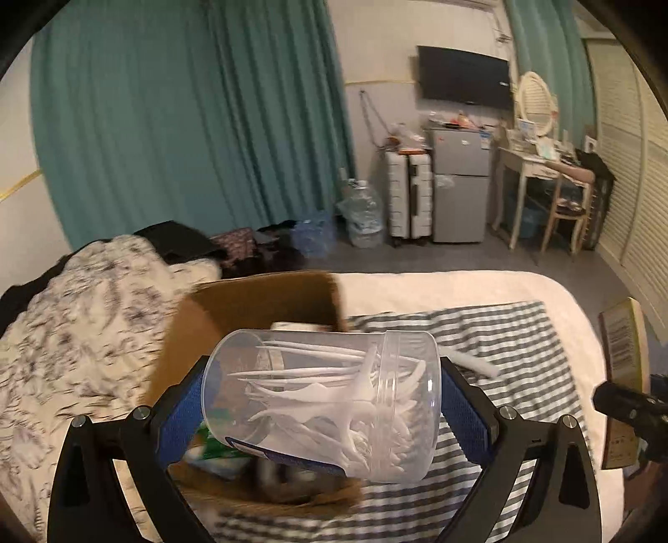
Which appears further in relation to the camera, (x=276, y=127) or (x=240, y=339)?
(x=276, y=127)

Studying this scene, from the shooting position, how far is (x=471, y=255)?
4.947ft

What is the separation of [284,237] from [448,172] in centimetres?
126.6

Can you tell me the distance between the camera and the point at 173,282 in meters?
0.465

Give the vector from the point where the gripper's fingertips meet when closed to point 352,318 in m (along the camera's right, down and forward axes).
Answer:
(0.049, 0.019, 0.302)

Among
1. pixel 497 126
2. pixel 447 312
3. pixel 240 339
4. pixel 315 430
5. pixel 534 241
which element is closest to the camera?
pixel 315 430

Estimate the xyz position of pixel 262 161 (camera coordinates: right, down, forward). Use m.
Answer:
(-0.506, -1.022, 1.891)

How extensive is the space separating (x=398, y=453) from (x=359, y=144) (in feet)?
6.432

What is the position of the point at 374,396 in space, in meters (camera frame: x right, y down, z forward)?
(0.017, 0.038, 0.083)

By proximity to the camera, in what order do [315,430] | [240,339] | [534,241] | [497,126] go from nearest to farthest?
[315,430], [240,339], [497,126], [534,241]

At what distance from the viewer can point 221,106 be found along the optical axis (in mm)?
1497

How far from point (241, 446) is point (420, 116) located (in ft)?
6.487

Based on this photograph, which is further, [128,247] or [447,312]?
[128,247]

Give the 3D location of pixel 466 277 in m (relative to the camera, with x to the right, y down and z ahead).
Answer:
(0.293, -0.018, 0.473)

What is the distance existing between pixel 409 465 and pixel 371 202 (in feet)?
5.458

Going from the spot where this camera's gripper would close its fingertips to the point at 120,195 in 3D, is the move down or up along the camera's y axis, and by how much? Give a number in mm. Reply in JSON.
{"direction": "up", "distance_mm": 454}

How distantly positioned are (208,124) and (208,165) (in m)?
0.323

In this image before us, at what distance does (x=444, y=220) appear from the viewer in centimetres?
152.4

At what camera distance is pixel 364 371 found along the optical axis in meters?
0.091

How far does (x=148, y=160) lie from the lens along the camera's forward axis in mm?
994

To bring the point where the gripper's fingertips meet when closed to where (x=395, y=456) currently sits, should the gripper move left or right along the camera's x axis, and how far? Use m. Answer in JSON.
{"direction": "right", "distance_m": 0.025}

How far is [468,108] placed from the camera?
50.86 inches

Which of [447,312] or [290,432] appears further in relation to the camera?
[447,312]

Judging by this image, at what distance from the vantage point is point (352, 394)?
0.278 feet

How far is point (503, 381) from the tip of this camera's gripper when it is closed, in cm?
33.1

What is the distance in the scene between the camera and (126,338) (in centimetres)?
30.9

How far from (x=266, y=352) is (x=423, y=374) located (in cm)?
6.4
